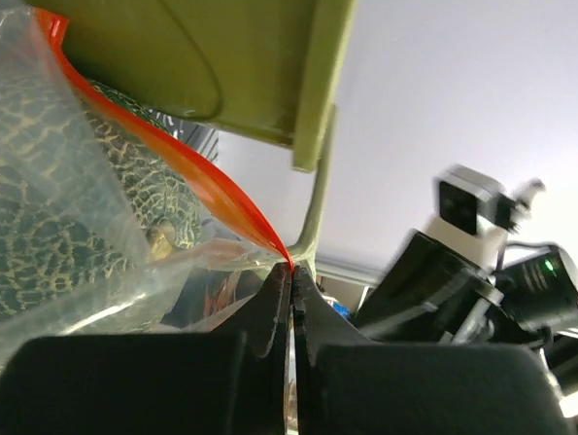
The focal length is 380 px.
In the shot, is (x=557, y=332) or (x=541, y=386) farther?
(x=557, y=332)

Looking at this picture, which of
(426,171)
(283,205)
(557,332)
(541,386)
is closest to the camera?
(541,386)

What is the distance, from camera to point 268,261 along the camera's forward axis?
152mm

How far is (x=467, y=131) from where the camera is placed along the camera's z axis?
1.884 ft

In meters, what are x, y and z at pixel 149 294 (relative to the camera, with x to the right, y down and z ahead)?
(-0.056, 0.031, 0.151)

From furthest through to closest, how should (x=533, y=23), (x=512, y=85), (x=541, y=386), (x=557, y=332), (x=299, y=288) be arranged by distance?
(x=512, y=85), (x=533, y=23), (x=557, y=332), (x=299, y=288), (x=541, y=386)

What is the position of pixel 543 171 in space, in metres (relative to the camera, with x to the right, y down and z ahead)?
(0.409, -0.073, 0.594)

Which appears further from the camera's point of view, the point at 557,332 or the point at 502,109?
the point at 502,109

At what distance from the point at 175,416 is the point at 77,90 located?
162 mm

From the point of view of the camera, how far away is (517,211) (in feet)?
0.851

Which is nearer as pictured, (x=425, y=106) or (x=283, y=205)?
(x=425, y=106)

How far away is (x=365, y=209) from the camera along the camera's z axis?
2.375 feet

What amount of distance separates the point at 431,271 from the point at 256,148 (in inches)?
18.19

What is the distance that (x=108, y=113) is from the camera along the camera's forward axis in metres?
0.155

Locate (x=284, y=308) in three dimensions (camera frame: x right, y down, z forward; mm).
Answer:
(-1, 24, 99)

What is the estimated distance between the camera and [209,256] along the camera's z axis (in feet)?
0.517

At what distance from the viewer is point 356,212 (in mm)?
733

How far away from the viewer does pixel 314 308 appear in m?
0.098

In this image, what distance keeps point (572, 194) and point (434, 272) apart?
20.15 inches

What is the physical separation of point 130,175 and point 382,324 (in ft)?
0.619

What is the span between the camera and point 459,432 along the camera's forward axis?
29 mm

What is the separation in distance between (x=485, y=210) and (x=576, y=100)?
399mm
